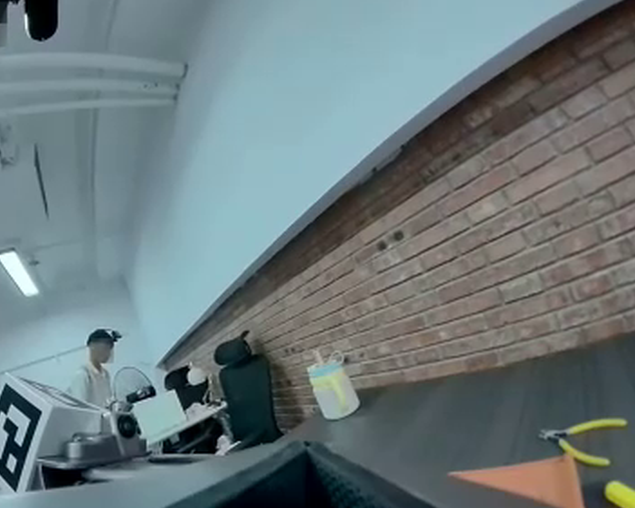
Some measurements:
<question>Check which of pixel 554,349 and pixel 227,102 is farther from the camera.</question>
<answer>My answer is pixel 227,102.</answer>
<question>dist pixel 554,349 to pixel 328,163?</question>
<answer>Somewhere around 86.7 centimetres.</answer>
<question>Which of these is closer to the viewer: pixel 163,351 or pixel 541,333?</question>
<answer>Pixel 541,333 is closer to the camera.</answer>
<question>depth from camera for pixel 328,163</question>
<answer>Looks like 90.4 centimetres.</answer>
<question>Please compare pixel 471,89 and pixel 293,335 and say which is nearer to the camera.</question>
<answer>That's pixel 471,89.</answer>
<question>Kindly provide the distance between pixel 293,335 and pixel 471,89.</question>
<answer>Best guess: 120.9 centimetres.</answer>
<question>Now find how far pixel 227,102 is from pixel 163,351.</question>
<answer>It comes to 303.2 centimetres.</answer>
